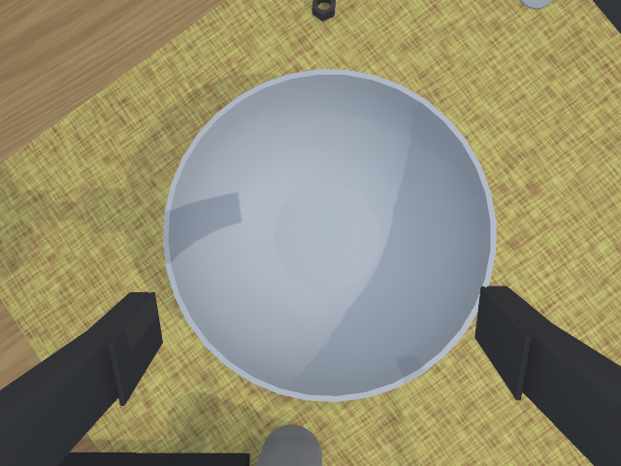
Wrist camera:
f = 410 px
Prompt: Estimate the distance between the camera and the nut near (323, 13).
Response: around 290 mm

Prompt: How far back from the lens is the bowl near (329, 235)?
Response: around 284 mm

Prompt: How far does the camera sit from the spot at (236, 118)?
Response: around 243 mm

Prompt: is the camera less than 700 mm away from the spot at (42, 123)
True or false?
Response: true

